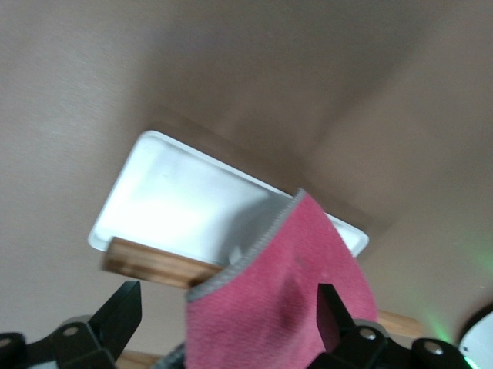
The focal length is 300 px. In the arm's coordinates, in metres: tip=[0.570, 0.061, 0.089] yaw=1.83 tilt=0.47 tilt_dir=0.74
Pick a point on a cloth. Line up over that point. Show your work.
Cloth: pixel (285, 292)
Where the gripper would land: (230, 300)
Offset right in the image ≈ 0.028 m
Offset up in the image ≈ 0.009 m
Image right, in the arm's axes = (cos(yaw), sin(yaw)) = (cos(1.83), sin(1.83)) = (-0.256, 0.967)
Image up, in the arm's axes = (-sin(yaw), cos(yaw)) = (-0.967, -0.256)
Move = offset right × image right + offset up × image up = 0.028 × (-0.256, 0.967) + 0.009 × (-0.967, -0.256) = (-0.016, 0.025) m
New position = tip + move = (0.570, 0.061) + (-0.016, 0.025) = (0.554, 0.086) m
Length of the move = √((-0.016)² + 0.025²) = 0.030 m
Lined up before moving (within 0.02 m)? 0.030 ≥ 0.02, so no
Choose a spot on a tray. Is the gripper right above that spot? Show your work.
Tray: pixel (178, 208)
Where the gripper would land: (230, 300)
Offset right in the image ≈ -0.025 m
Offset up in the image ≈ 0.007 m
Image right, in the arm's axes = (cos(yaw), sin(yaw)) = (cos(1.83), sin(1.83)) = (-0.256, 0.967)
Image up, in the arm's axes = (-sin(yaw), cos(yaw)) = (-0.967, -0.256)
Move = offset right × image right + offset up × image up = -0.025 × (-0.256, 0.967) + 0.007 × (-0.967, -0.256) = (0.000, -0.026) m
New position = tip + move = (0.570, 0.061) + (0.000, -0.026) = (0.570, 0.035) m
Length of the move = √(0.000² + (-0.026)²) = 0.026 m
Lined up (within 0.02 m)? 0.026 ≥ 0.02, so no
